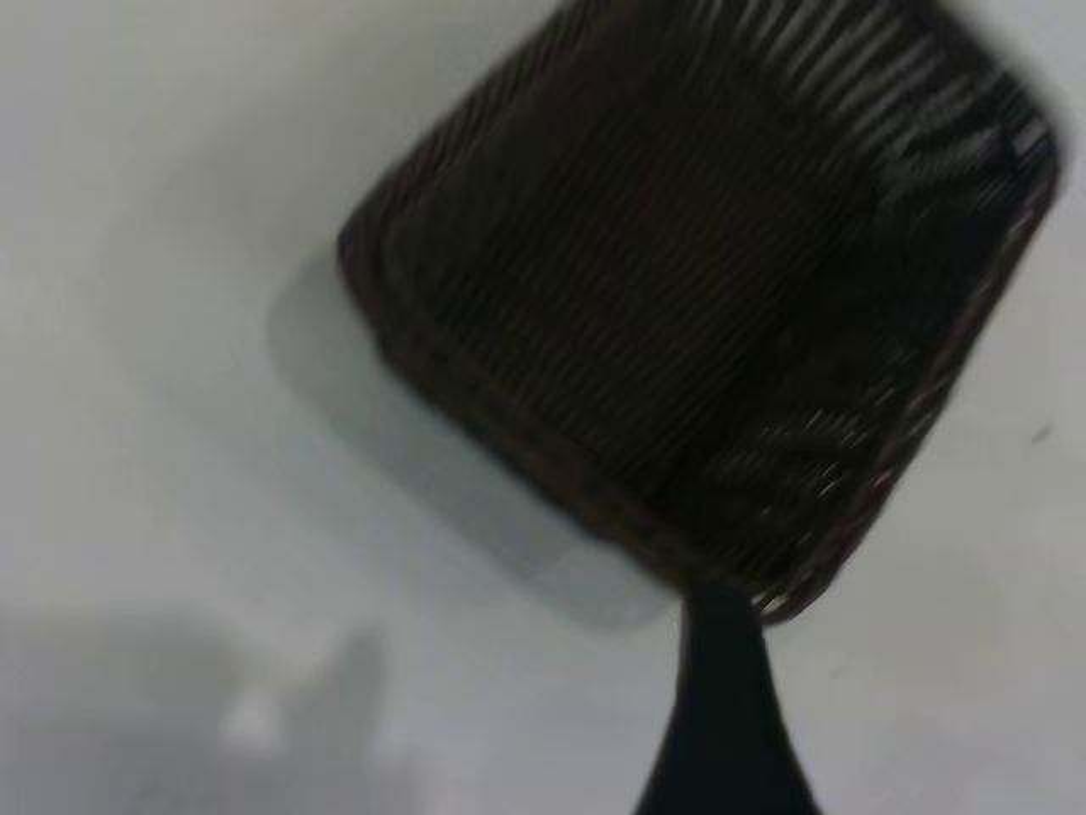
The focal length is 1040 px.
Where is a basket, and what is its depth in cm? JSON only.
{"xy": [679, 287], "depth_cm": 45.5}
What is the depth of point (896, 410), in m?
0.369
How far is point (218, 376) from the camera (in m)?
0.385
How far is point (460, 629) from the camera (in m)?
0.395
